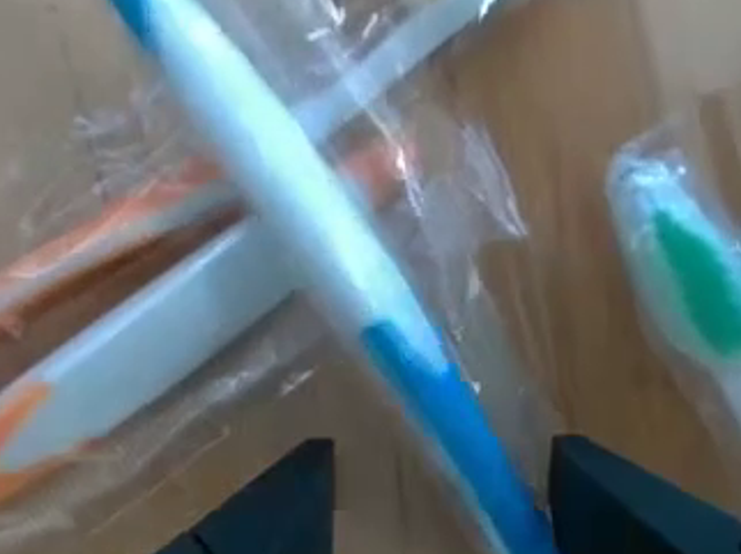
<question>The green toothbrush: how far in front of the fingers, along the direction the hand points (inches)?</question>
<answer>In the gripper's forward direction, the gap from the tips to the green toothbrush measures 0.2 in.</answer>
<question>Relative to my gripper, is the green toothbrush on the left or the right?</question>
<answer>The lateral correction needed for the green toothbrush is to the right.</answer>
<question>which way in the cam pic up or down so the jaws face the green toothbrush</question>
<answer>Seen from the hand camera, aiming at the green toothbrush calls for a shift up.</answer>
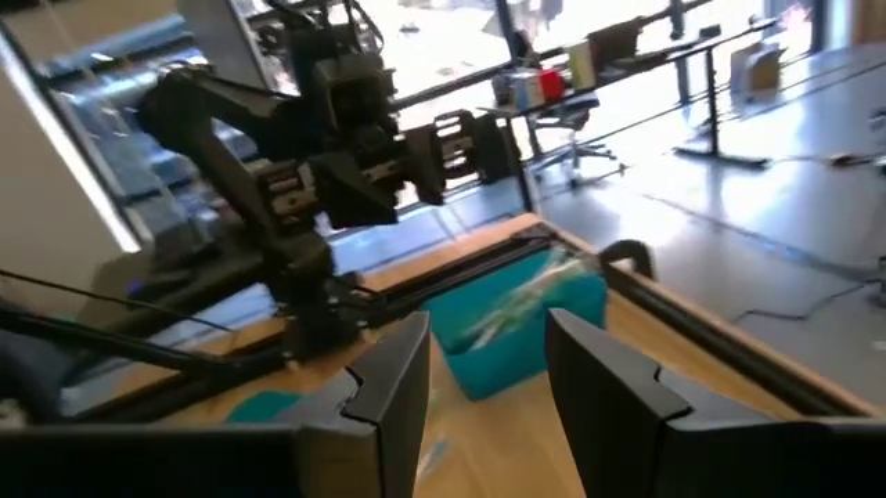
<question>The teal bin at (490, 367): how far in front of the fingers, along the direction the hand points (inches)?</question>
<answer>In the gripper's forward direction, the gap from the tips to the teal bin at (490, 367) measures 11.0 in.</answer>
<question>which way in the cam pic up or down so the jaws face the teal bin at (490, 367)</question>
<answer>Seen from the hand camera, aiming at the teal bin at (490, 367) calls for a shift down.</answer>
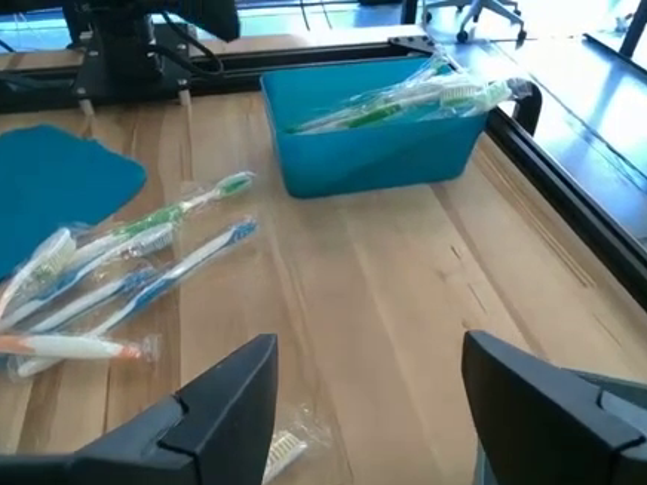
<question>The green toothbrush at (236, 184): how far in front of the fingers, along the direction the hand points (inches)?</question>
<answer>In the gripper's forward direction, the gap from the tips to the green toothbrush at (236, 184) measures 13.0 in.</answer>
